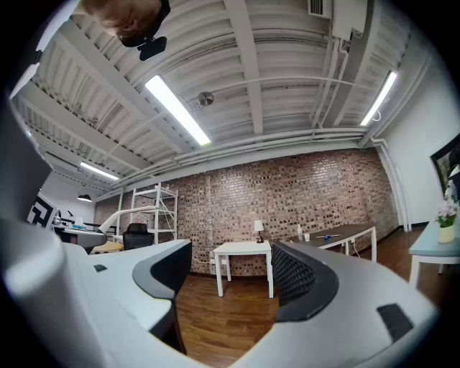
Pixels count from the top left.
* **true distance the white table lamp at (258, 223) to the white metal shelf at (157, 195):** 238 centimeters
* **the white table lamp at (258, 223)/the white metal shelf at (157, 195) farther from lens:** The white metal shelf
